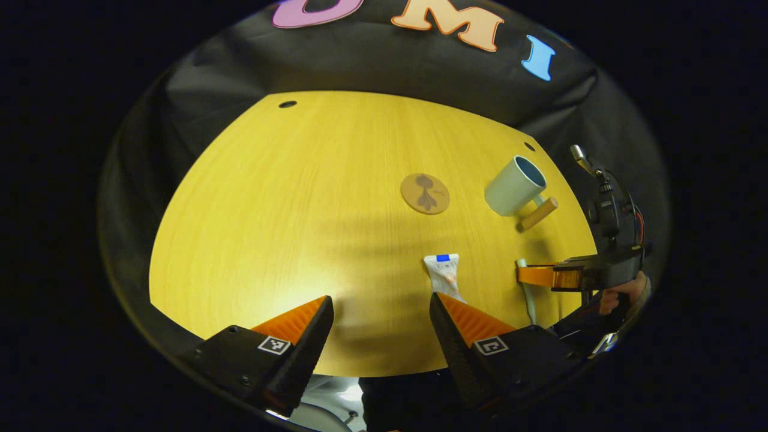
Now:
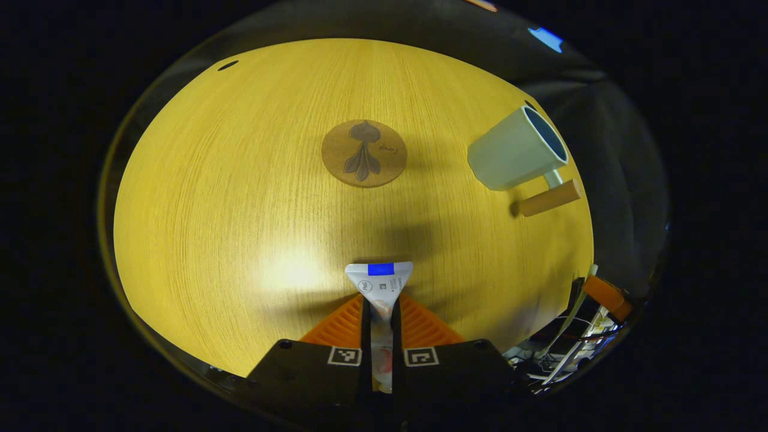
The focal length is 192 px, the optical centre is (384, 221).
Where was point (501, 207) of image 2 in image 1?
[509, 225]
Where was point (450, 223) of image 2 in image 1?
[478, 234]
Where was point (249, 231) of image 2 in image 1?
[359, 237]
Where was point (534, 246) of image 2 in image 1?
[537, 250]
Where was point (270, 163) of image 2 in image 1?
[370, 197]
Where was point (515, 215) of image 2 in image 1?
[518, 229]
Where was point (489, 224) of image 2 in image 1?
[502, 235]
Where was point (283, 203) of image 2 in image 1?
[383, 221]
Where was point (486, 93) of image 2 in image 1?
[492, 144]
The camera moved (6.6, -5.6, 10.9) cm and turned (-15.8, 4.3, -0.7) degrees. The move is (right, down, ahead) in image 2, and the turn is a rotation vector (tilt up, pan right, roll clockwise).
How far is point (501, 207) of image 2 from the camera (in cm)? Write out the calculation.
Match in image 1: (509, 225)
Lens distortion: too large to triangulate
Depth: about 20.3 cm
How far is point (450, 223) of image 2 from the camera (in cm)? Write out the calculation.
Match in image 1: (478, 234)
Lens distortion: too large to triangulate
Depth: about 18.2 cm
